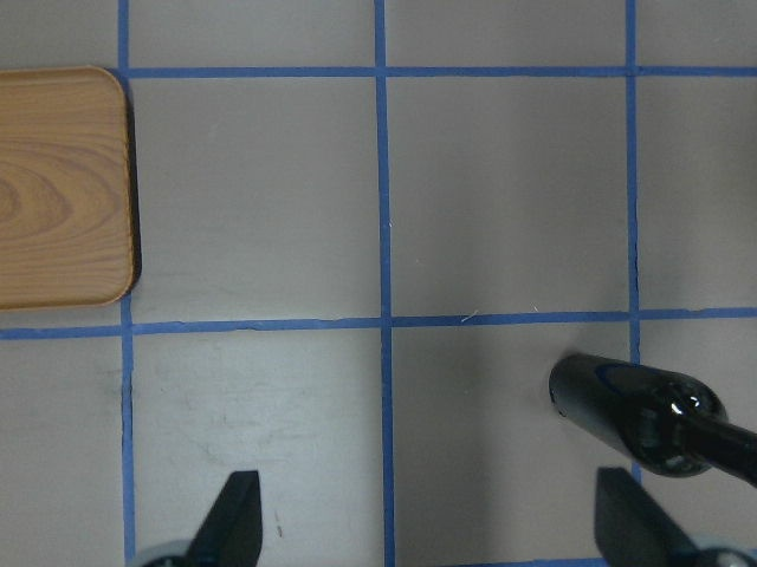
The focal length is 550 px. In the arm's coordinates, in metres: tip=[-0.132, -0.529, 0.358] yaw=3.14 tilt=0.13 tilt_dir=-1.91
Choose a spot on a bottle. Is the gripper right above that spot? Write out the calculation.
Bottle: at (653, 414)
Where the gripper would land: (379, 351)
Offset right in the image ≈ 0.175 m
Offset up in the image ≈ -0.027 m
Image right, in the arm's axes = (cos(yaw), sin(yaw)) = (cos(3.14), sin(3.14)) = (-1.000, 0.002)
Image up, in the arm's axes = (-sin(yaw), cos(yaw)) = (-0.002, -1.000)
Move = offset right * image right + offset up * image up = 0.175 * (-1.000, 0.002) + (-0.027) * (-0.002, -1.000) = (-0.175, 0.027) m
Target = tip + move = (-0.132, -0.529) + (-0.175, 0.027) = (-0.307, -0.502) m
Distance to move = sqrt((-0.175)^2 + 0.027^2) = 0.177 m
Lined up (within 0.02 m)? 0.177 >= 0.02, so no
